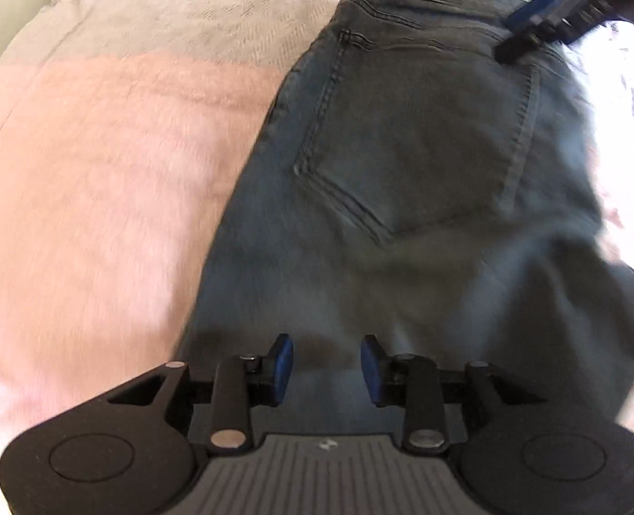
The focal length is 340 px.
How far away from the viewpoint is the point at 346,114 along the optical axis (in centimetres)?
21.4

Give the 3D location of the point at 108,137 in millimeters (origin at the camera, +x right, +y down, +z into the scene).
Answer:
(-198, -114, 263)

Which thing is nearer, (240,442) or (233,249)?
(240,442)

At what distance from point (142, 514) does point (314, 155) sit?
0.204m

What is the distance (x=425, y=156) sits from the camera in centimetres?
18.8

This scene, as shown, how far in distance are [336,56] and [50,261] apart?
11.52 inches

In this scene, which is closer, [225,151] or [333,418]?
[333,418]

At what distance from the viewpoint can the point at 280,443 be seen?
6.1 cm

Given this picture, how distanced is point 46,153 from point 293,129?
0.980 ft

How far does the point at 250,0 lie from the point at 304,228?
1.004 ft

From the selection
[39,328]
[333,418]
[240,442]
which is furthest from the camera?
[39,328]

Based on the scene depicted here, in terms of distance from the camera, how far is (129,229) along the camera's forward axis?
8.98 inches

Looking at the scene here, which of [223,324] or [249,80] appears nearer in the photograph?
[223,324]

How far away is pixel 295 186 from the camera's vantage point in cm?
20.7

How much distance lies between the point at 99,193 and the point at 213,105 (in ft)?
0.400

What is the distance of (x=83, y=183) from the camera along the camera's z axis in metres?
0.250

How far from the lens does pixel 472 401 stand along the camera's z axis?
0.258 feet

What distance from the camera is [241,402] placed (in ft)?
0.251

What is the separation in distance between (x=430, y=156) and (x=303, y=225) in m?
0.086

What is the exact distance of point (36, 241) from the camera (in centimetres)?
24.0

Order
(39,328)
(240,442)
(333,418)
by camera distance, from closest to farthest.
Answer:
(240,442) < (333,418) < (39,328)

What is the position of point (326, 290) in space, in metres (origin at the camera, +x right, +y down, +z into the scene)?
(0.005, 0.018, 0.185)

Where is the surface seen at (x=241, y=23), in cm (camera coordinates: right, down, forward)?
(-8.1, -24.4, 28.8)
